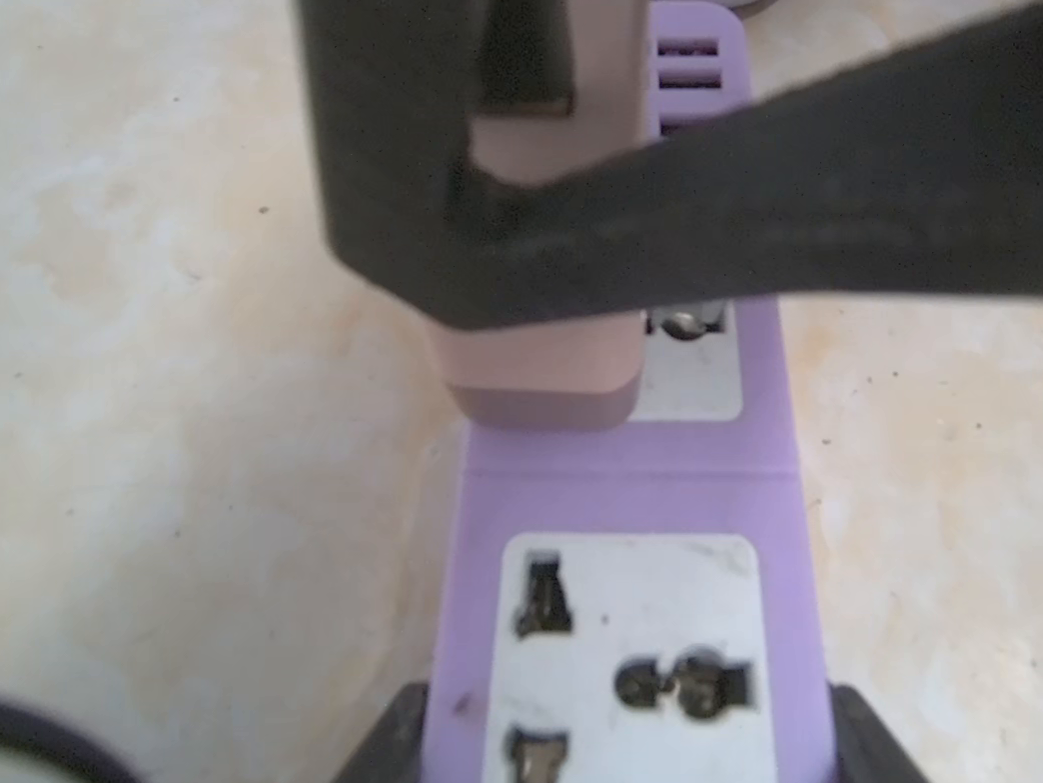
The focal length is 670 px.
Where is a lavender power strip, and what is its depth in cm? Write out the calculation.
Location: (700, 479)
Opposite edges: (444, 592), (814, 592)
Apparent size = 814 - 444 = 370 px
Actual size ≈ 4.5 cm
Depth = focal length * actual size / apparent size = 670 * 4.5 / 370 = 8.1 cm
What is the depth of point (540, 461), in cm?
9.0
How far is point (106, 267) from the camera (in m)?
0.14
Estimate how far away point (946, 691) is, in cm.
10.5
